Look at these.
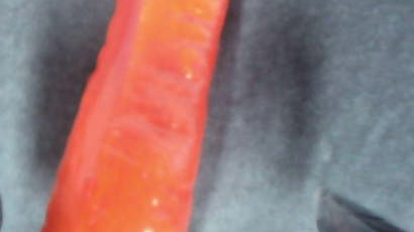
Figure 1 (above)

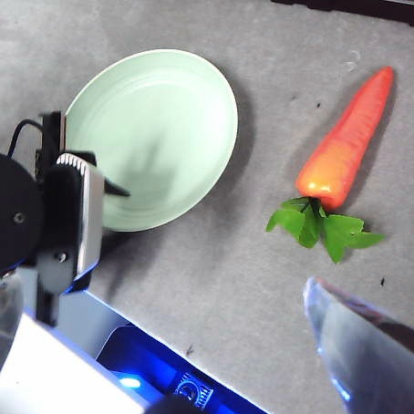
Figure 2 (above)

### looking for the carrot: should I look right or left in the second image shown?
right

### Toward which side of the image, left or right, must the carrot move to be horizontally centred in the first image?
right

